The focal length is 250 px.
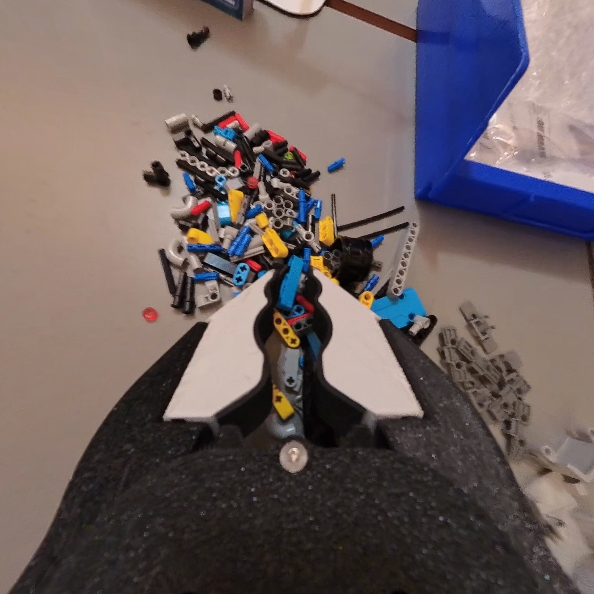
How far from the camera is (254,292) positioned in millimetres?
111

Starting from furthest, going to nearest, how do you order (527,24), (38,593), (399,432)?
(527,24) > (399,432) > (38,593)

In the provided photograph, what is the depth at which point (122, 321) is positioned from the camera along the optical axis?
0.502ft

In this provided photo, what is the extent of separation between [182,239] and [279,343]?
95 mm

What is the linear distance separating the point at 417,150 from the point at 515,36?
102mm

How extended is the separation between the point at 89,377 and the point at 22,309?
0.057 meters

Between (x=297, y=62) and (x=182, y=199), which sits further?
(x=297, y=62)

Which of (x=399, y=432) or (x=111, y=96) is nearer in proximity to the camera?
(x=399, y=432)

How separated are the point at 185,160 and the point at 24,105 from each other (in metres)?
0.116

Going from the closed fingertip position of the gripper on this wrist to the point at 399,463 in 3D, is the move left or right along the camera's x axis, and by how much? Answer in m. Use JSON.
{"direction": "right", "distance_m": 0.022}

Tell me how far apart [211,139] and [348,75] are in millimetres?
153

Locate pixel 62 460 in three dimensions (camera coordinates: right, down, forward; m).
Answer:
(-0.123, 0.086, 0.131)

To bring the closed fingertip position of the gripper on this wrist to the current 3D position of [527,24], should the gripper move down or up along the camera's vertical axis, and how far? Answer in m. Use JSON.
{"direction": "up", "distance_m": 0.171}

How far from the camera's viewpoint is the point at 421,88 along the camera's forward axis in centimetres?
23.6

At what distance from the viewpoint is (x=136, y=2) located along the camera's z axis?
21.7cm

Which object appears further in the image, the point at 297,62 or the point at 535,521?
the point at 297,62

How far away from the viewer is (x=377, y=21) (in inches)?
10.54

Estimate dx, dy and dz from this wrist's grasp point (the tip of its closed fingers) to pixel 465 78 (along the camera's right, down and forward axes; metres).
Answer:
(0.111, -0.128, 0.011)

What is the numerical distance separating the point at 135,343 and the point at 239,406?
119mm

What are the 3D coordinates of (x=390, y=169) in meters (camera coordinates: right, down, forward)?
(0.082, -0.112, 0.219)

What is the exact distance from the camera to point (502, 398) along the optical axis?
172 mm

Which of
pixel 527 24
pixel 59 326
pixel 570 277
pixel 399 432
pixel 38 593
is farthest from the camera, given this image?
pixel 570 277

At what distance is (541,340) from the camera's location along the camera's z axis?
0.199 meters

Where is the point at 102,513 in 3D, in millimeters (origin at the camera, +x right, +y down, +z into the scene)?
(-37, 41, 47)

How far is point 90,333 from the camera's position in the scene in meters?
0.148

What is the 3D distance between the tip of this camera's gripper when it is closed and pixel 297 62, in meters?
0.218

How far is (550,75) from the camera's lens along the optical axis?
178mm
